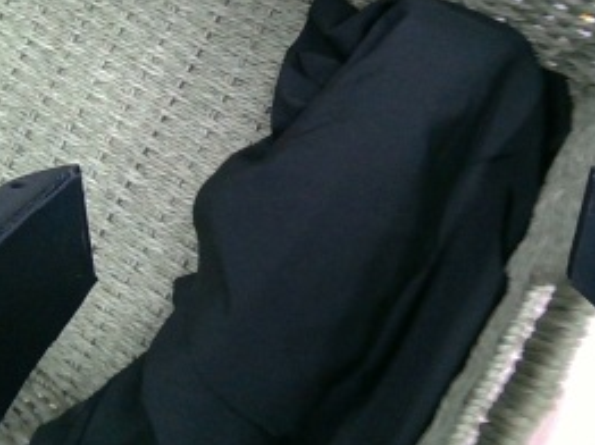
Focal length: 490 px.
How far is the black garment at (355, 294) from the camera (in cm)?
19.3
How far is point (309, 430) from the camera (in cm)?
18.4
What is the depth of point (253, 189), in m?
0.20
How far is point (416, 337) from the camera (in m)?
0.19
